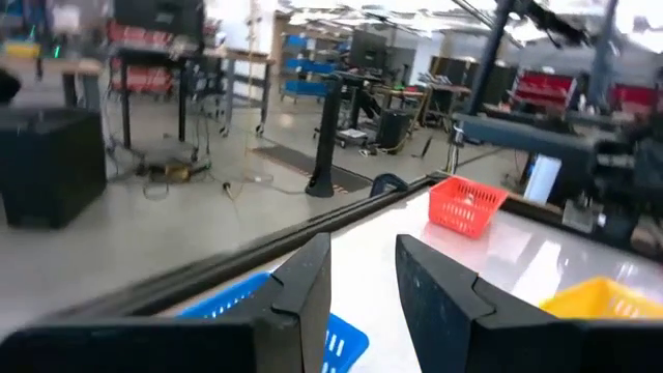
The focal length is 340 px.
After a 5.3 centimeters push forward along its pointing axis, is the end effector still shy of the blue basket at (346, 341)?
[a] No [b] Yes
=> b
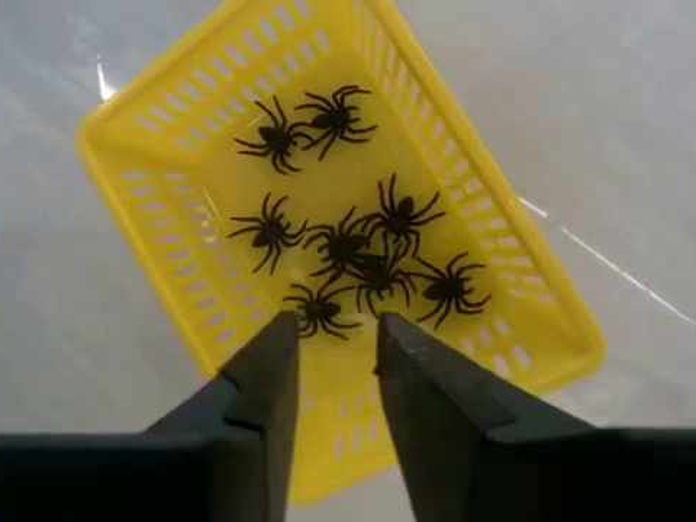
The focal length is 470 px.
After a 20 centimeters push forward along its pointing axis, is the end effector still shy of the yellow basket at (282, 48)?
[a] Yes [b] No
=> b
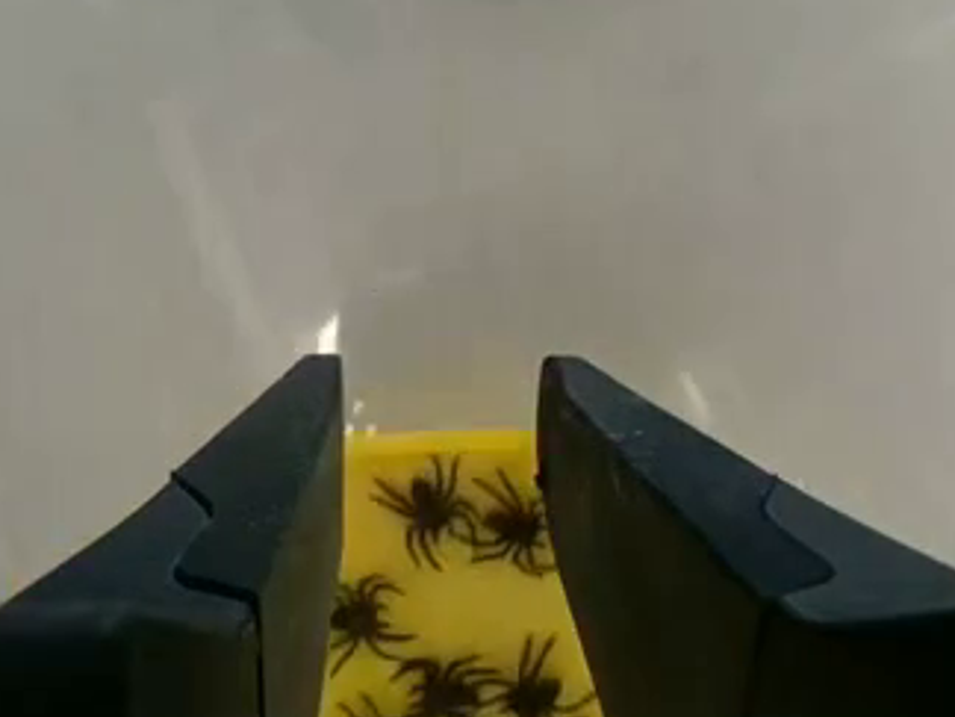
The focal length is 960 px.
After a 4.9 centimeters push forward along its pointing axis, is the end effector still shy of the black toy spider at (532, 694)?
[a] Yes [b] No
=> a
